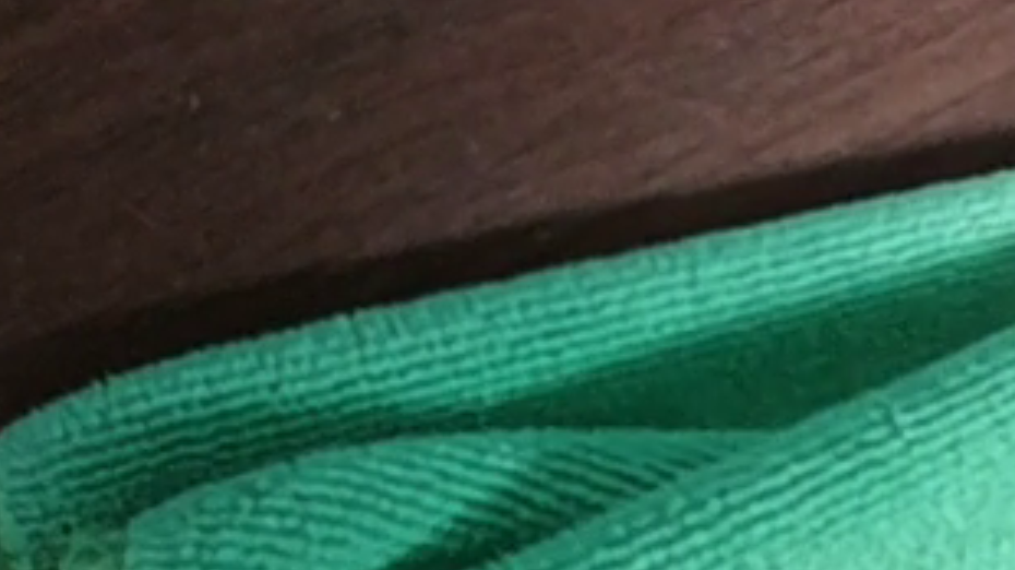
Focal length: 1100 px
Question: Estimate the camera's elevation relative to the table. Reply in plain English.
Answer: It's 104 mm up.

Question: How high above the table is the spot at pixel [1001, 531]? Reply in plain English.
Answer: Its height is 19 mm.

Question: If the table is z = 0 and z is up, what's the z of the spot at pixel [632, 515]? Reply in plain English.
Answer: It's 19 mm up.

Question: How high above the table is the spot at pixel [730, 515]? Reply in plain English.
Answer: It's 20 mm up.

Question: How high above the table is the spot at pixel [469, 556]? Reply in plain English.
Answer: It's 17 mm up.

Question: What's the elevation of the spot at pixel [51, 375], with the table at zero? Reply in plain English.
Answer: It's 0 mm up.

